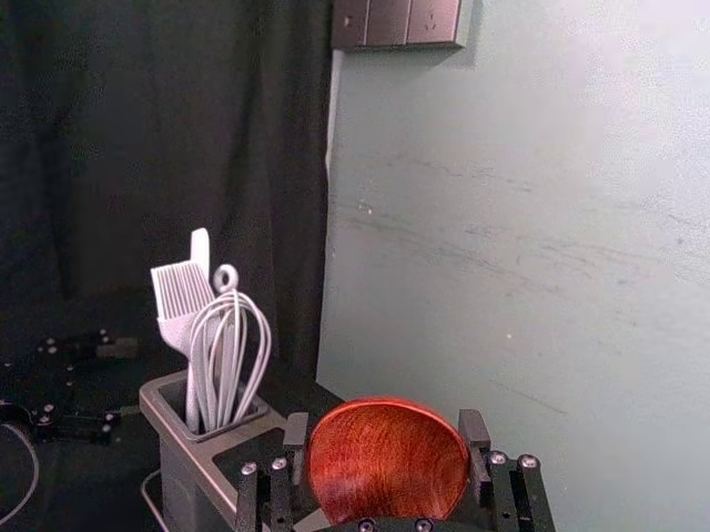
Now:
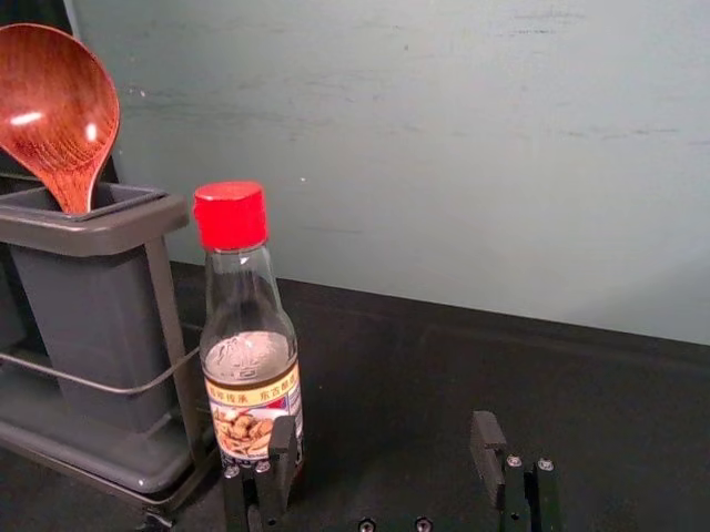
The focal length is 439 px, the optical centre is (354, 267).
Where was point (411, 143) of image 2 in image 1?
[656, 342]
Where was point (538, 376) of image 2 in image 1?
out of view
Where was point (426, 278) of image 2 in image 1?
[636, 495]
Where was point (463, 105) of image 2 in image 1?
out of view
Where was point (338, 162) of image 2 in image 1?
[557, 333]
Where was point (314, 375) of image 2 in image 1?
out of view
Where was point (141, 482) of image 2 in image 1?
out of view
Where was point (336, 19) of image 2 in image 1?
[596, 194]
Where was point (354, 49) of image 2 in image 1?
[610, 227]
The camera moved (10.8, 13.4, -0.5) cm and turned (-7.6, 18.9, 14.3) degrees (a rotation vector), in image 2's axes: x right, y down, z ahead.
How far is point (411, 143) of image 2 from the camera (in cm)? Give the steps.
Match in image 1: (656, 342)
Lens distortion: small
With the camera's turn undone = (656, 342) rotated by (7.6, -18.9, -14.3) degrees = (478, 228)
Disparity in y = 228 − 143 = 85 px
Pixels from centre = 228 − 267 = -39 px
Depth = (focal length × move down − pixels from centre × move ahead) ÷ disparity = (439 × 13.4 − (-39) × (-0.5)) ÷ 85 = (5882.6 − 19.5) ÷ 85 = 5863.1 ÷ 85 = 69.0 cm
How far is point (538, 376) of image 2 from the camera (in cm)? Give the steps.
Match in image 1: out of view, so can't triangulate
Depth by eye ≈ 34.3 cm
